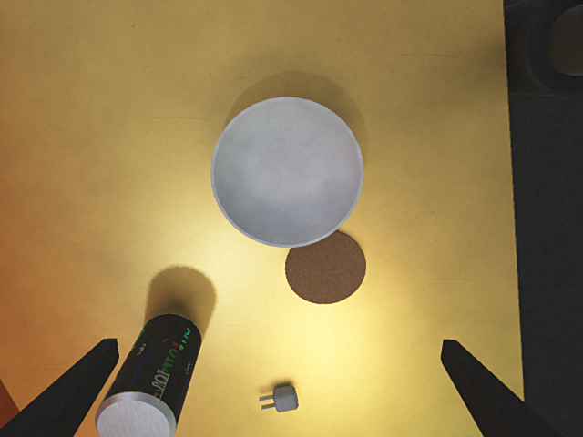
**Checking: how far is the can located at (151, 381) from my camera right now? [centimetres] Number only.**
32.2

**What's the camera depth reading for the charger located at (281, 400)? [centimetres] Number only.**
44.2

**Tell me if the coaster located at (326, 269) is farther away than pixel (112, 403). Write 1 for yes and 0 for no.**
1

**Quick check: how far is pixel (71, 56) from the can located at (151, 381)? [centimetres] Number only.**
28.7

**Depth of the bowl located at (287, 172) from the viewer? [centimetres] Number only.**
36.9

